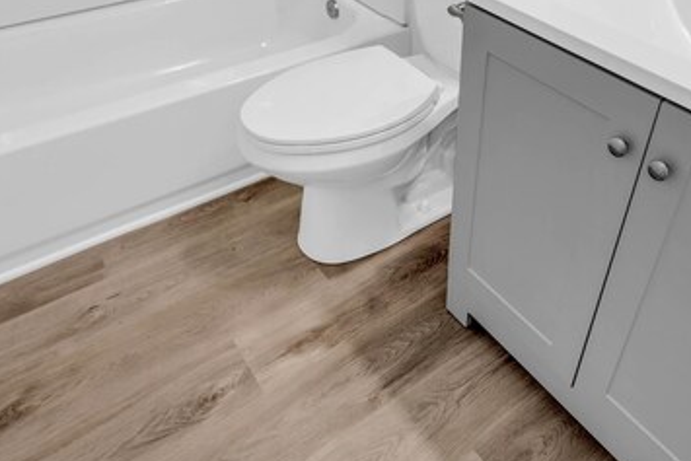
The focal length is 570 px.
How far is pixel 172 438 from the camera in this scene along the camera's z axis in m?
1.31

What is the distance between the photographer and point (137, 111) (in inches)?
63.2

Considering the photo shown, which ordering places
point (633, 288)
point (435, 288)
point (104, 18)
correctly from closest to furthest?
point (633, 288) < point (435, 288) < point (104, 18)

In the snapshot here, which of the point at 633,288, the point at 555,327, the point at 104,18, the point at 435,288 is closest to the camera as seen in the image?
the point at 633,288

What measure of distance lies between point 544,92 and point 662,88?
0.68ft

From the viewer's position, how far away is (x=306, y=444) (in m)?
1.26

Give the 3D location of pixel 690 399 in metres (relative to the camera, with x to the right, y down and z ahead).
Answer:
(0.53, 0.26, 0.82)

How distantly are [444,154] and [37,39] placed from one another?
4.50 ft

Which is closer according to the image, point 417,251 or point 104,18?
point 417,251

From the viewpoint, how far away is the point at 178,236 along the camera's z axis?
5.76 ft

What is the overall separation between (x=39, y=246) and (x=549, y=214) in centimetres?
138

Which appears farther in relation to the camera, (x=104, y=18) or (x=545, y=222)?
(x=104, y=18)

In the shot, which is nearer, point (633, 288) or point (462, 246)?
point (633, 288)

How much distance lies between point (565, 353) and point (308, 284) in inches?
28.7

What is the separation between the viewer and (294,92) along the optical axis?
4.63 feet

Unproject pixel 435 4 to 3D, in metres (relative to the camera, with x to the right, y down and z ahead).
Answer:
(0.23, -0.58, 1.41)

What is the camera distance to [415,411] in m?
1.28

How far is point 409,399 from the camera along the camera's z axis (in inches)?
51.3

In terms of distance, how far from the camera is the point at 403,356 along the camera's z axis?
1381mm

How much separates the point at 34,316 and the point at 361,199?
0.84m

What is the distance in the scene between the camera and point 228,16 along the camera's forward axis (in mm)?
2249

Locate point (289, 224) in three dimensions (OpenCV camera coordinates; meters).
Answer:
(-0.15, -0.02, 1.75)

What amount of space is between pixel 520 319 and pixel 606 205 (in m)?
0.41
